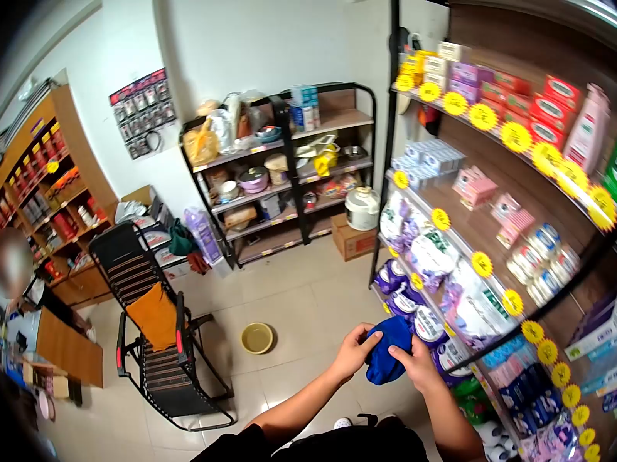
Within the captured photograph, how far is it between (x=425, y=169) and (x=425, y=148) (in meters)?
0.11

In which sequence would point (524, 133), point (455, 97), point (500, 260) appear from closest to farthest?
point (524, 133), point (455, 97), point (500, 260)

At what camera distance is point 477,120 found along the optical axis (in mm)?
458

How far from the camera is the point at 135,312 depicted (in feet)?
4.05

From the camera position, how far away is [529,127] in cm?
33.6

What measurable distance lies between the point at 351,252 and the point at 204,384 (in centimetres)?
155.3

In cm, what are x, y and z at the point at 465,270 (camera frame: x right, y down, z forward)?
(65.1, 17.0, 82.1)

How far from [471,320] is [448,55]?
1.02m

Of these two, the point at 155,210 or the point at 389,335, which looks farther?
the point at 155,210

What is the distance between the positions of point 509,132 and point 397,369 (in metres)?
0.62

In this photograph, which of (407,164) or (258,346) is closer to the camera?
(407,164)

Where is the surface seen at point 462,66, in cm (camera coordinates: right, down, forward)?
(44.6, -49.7, 45.9)

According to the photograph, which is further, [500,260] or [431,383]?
[500,260]

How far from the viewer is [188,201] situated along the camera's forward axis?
1.65 meters

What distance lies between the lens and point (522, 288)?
0.51 m

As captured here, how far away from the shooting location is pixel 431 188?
89.9 centimetres

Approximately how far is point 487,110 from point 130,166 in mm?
2993

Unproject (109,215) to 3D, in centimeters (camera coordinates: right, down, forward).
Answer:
(-194.4, -13.2, 167.1)

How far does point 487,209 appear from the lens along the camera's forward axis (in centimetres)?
74.6

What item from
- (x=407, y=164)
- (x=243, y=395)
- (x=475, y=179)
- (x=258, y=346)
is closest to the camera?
(x=475, y=179)

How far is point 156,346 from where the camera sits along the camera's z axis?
123.6 centimetres

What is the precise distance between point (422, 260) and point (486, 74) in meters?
0.86

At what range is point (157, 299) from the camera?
1.25m
